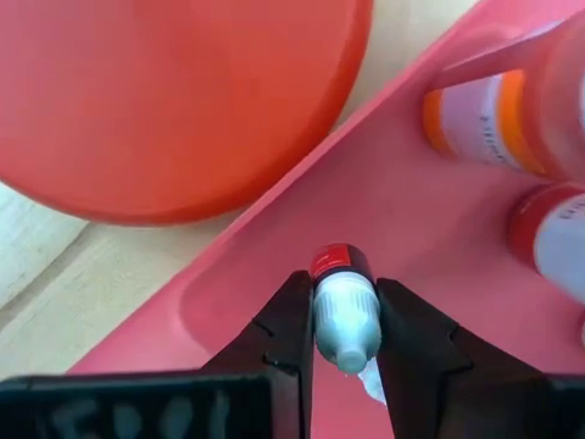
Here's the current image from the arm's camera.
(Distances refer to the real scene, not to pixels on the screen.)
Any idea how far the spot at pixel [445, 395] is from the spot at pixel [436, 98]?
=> 3.8 inches
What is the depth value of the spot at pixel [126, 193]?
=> 5.0 inches
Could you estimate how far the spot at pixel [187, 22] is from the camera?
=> 4.6 inches
